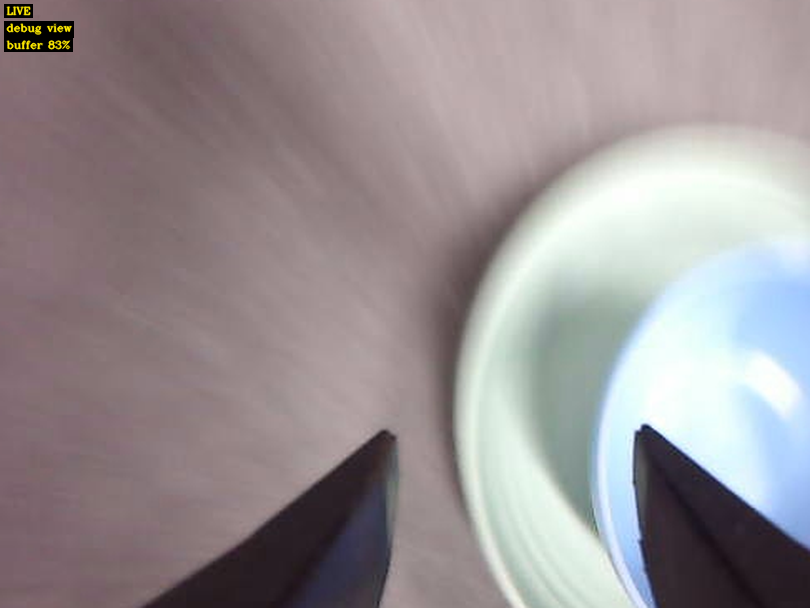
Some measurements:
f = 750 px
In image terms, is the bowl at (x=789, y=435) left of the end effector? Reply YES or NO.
NO

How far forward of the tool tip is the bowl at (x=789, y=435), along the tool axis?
145 mm

